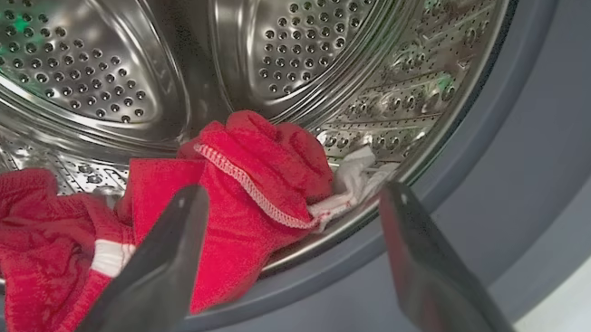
Prompt: distance camera the spot at (291, 222)
No need to be exact. Reply in plain English.
Response: Roughly 20 cm from the viewpoint.

Prompt: What is the distance between the camera and the spot at (529, 302)? No need to be exact. Reply in plain English.
Response: I'd say 13 cm.

Prompt: What's the depth of the red clothes at (246, 180) in this frame? No need to be exact. Reply in plain English.
Response: 20 cm.

Prompt: Tell me the distance from the viewpoint to the spot at (27, 322). No need to be exact. Reply in plain English.
Response: The spot at (27, 322) sits about 19 cm away.

